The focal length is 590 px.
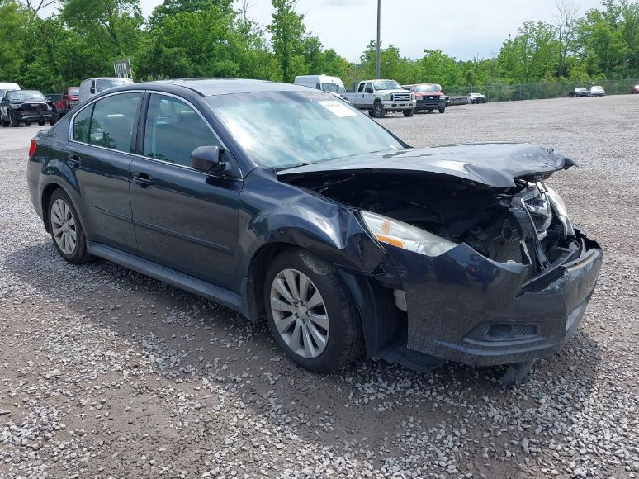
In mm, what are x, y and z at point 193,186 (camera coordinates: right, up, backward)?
(-858, 363, -4023)

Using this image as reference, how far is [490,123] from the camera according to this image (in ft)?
80.2

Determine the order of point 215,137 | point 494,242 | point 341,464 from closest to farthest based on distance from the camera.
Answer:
point 341,464, point 494,242, point 215,137

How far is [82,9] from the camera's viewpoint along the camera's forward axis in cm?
4586

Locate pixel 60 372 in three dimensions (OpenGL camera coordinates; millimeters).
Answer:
(-1600, -819, -3631)

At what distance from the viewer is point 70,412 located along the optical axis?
3192 mm

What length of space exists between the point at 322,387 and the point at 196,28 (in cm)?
4493

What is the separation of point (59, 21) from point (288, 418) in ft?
171

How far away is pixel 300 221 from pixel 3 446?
6.21 ft

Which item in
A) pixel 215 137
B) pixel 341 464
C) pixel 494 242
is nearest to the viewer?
pixel 341 464

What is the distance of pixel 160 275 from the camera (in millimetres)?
4414

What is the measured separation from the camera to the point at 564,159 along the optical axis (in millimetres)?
3775

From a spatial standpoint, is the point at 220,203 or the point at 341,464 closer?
the point at 341,464

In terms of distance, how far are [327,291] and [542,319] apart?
112 centimetres

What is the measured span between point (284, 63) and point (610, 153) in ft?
101

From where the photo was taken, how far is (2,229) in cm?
727

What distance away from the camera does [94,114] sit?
17.1 ft

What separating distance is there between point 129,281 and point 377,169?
2874 mm

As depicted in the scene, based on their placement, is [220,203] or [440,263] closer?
[440,263]

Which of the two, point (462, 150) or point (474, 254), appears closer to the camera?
point (474, 254)

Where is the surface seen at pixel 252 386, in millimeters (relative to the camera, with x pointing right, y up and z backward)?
(-389, -851, -3415)

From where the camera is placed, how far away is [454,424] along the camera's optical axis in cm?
302

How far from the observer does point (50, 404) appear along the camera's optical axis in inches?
129
